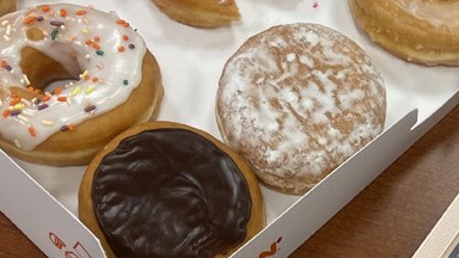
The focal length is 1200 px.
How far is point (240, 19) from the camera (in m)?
0.725
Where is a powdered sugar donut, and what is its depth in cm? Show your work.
Location: (299, 104)
Opposite edges: (233, 148), (367, 57)
Span in pixels = sqrt((367 - 233)^2 + (148 - 57)^2) = 162 px
Real span ≈ 8.9 cm
Distance = focal length * real span / span in pixels = 1200 * 8.9 / 162 = 65.9 cm
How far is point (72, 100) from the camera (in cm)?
63.9
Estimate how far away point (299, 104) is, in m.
0.663
